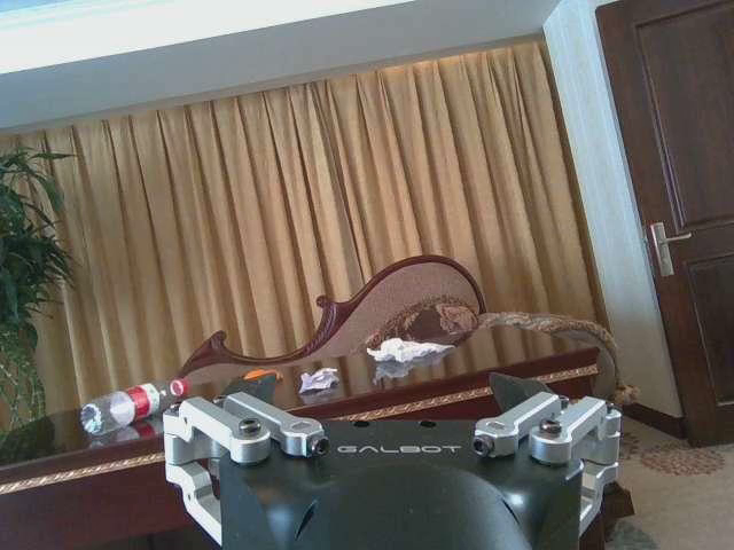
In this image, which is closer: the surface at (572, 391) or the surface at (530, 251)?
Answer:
the surface at (572, 391)
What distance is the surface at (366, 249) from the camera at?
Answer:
around 289 cm
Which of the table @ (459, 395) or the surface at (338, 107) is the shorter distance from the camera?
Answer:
the table @ (459, 395)
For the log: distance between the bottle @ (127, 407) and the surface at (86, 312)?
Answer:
around 242 cm
